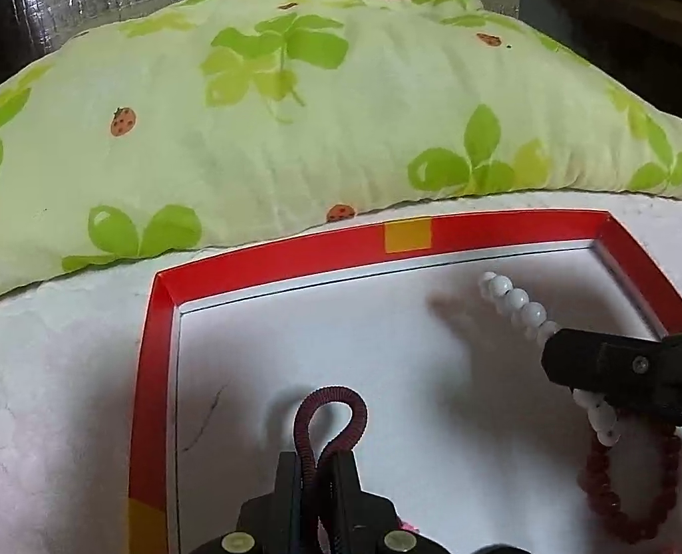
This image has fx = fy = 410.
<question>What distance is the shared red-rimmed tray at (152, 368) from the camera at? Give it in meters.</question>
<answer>Roughly 0.152 m from the viewpoint.</answer>
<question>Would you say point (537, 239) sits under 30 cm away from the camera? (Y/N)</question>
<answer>Y</answer>
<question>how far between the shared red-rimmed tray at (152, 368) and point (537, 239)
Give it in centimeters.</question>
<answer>Straight line: 21.4 cm.</answer>
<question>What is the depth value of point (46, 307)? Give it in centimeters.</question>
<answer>It's about 22.0 cm away.</answer>
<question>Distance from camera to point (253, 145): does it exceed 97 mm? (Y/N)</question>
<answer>Y</answer>
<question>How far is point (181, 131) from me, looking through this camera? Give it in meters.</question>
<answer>Roughly 0.217 m from the viewpoint.</answer>
